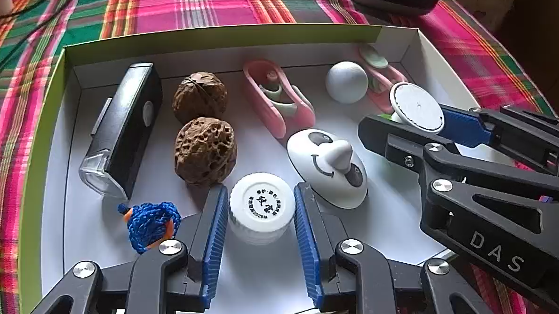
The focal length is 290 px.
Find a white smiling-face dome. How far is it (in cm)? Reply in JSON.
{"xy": [329, 165], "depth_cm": 12.1}
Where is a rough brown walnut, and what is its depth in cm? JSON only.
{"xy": [205, 150], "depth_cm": 11.6}
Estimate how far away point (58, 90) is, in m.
0.12
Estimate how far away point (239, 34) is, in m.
0.16
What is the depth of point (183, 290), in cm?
6.5
